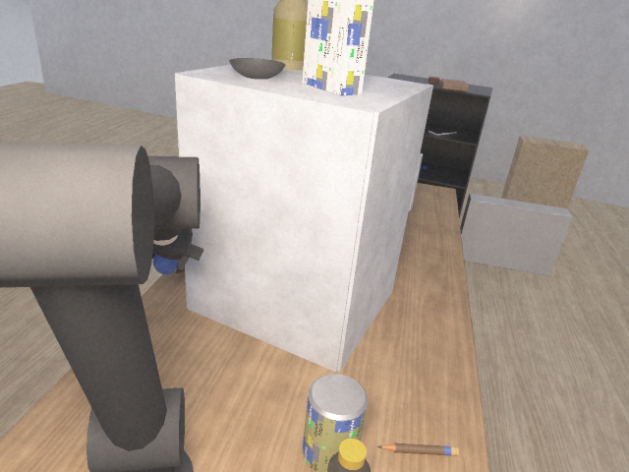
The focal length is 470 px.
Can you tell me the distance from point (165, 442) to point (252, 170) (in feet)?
1.221

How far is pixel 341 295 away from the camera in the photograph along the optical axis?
69.3 cm

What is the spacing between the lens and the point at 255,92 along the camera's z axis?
62.6cm

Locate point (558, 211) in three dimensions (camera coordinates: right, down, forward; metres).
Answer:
(1.308, -0.129, 2.503)

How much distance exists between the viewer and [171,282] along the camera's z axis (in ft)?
3.079

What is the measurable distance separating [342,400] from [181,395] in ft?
0.623

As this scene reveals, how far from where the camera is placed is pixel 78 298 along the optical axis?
27.2 cm

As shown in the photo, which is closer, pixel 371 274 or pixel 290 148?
pixel 290 148

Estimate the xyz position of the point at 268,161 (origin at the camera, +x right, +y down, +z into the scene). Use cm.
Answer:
(-6.4, -10.5, 65.9)

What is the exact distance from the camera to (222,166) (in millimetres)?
700

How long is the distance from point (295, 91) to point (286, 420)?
1.507 ft

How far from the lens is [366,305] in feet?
2.602

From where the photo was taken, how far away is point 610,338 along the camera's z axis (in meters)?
2.181

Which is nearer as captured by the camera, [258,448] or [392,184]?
[258,448]

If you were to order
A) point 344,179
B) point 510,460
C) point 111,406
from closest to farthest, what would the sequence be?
point 111,406 → point 344,179 → point 510,460

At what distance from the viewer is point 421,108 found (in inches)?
29.53

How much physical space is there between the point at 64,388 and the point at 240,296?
0.950 ft
